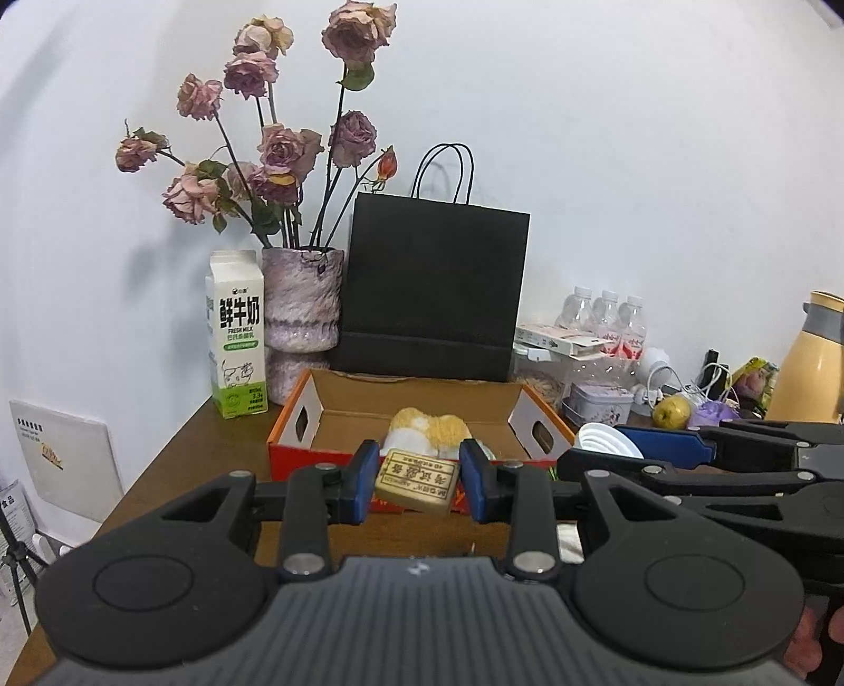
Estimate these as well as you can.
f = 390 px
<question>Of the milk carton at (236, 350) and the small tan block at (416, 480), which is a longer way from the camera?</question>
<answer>the milk carton</answer>
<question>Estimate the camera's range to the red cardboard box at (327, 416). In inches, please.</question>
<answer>about 22.2 in</answer>
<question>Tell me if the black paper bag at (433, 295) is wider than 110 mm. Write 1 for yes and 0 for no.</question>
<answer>1</answer>
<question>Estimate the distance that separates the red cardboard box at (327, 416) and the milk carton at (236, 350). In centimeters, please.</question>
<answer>about 16.4 cm</answer>
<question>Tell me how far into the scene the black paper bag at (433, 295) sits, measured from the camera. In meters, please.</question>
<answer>about 0.557 m</answer>
